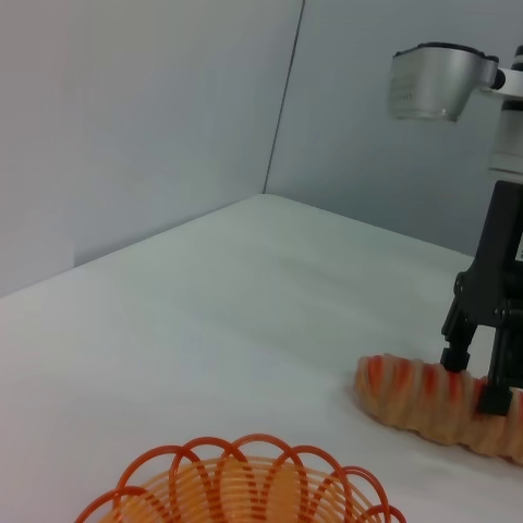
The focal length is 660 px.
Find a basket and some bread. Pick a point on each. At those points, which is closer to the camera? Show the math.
Basket: pixel (234, 487), depth ≈ 32.4 cm
Bread: pixel (411, 394), depth ≈ 43.3 cm
Compare the depths: 32.4 < 43.3
Closer to the camera: basket
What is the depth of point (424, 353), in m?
0.553
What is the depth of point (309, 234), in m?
0.781
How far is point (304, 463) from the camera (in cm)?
39.5
